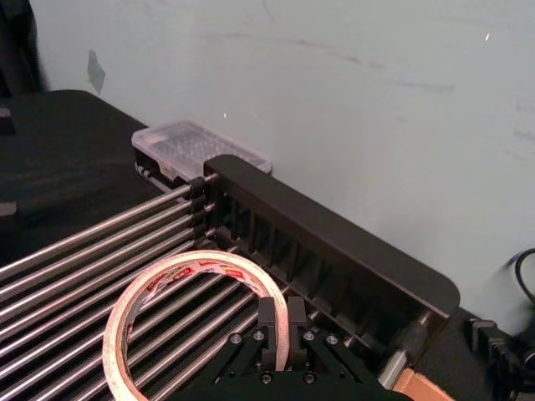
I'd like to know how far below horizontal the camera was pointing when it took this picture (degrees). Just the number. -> 36
